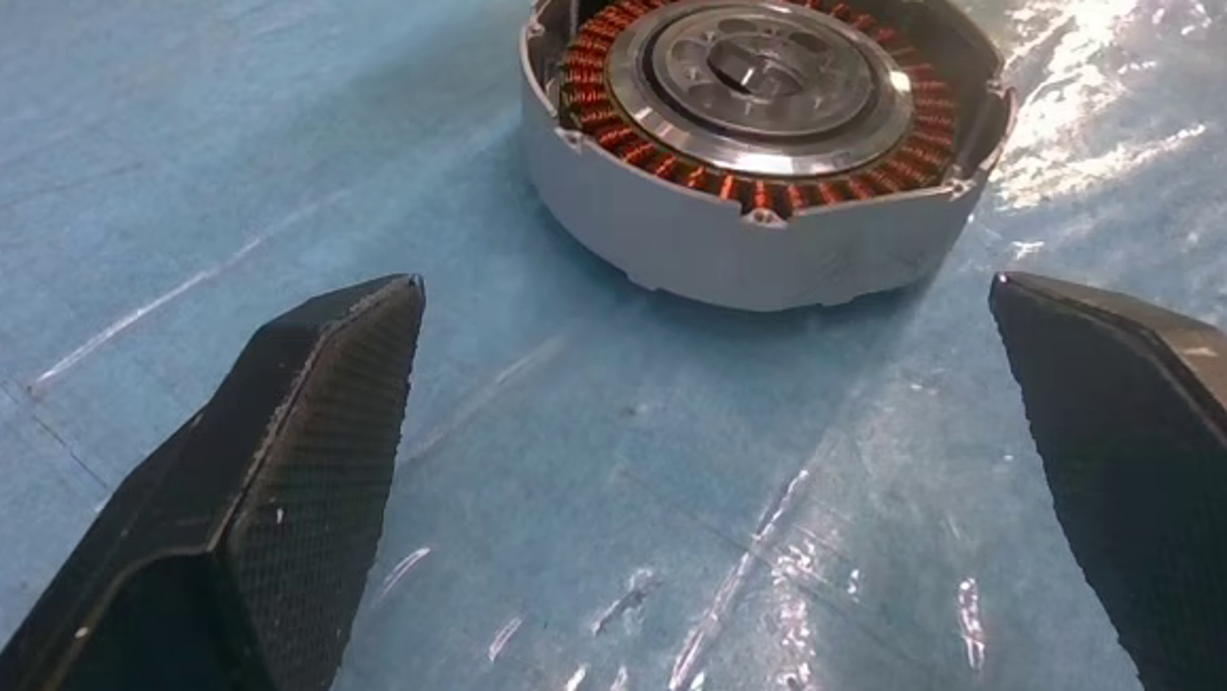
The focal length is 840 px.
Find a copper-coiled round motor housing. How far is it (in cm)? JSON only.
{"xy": [774, 134], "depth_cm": 15.1}
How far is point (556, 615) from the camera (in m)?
0.117
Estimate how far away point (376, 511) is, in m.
0.087
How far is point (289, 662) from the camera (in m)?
0.067
